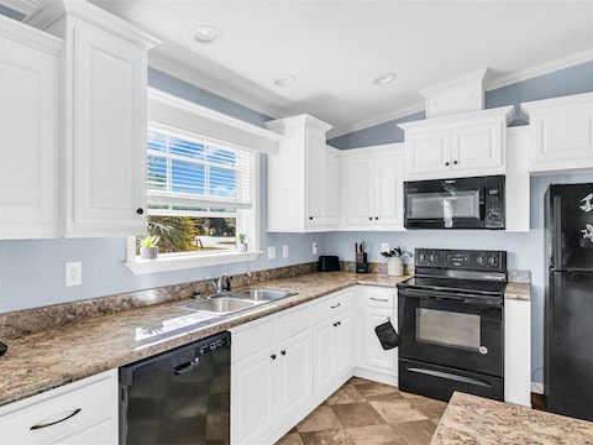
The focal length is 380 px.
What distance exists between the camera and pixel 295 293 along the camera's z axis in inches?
111

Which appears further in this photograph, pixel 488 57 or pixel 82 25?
pixel 488 57

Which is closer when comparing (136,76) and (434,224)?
(136,76)

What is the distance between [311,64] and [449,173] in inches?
58.1

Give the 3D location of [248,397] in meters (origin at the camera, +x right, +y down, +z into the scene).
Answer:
(-0.27, 0.99, 2.15)

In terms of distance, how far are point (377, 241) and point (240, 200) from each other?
1.65 meters

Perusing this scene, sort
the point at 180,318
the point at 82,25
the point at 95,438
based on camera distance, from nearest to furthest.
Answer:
the point at 95,438 → the point at 82,25 → the point at 180,318

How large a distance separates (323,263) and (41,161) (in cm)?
305

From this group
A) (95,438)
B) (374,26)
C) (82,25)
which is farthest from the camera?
(374,26)

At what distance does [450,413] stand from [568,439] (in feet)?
0.83

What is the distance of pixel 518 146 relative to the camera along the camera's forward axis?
316cm

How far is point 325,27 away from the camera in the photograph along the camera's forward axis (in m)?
2.35

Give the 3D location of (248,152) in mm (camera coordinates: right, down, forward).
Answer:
(-407, -589, 3207)

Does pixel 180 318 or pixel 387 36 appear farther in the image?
pixel 387 36

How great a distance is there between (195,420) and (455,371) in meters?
2.13

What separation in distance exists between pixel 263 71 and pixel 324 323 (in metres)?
1.92

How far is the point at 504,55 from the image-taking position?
3066 millimetres

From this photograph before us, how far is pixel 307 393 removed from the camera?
274 cm

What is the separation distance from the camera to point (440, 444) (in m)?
0.90

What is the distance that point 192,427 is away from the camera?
1750mm

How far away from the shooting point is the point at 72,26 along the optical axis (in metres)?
1.56

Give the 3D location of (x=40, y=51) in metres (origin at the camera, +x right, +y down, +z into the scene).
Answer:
(-1.05, -0.70, 1.49)

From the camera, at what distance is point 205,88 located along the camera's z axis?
2767mm
